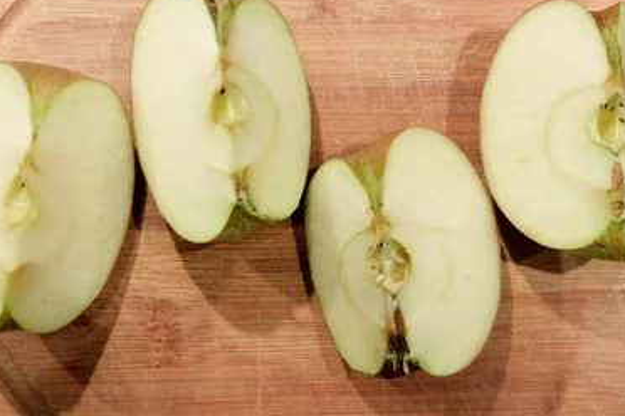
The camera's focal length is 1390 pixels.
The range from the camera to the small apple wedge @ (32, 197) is thirty-six centimetres.
